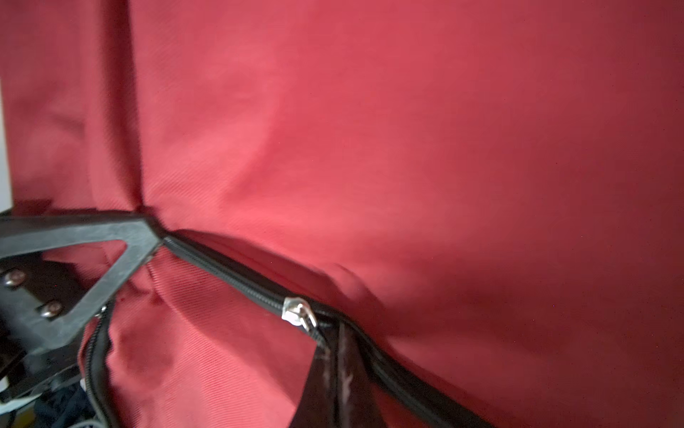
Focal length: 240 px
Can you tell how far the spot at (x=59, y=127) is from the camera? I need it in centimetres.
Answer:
11.5 centimetres
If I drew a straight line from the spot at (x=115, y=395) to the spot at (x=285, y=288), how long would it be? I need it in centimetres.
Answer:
13.6 centimetres
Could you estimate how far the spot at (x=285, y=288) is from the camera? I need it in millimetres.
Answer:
104 millimetres
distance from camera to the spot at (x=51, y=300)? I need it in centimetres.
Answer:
11.6 centimetres
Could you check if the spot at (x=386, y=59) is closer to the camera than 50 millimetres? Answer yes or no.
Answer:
No
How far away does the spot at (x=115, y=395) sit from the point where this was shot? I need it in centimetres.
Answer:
14.2 centimetres
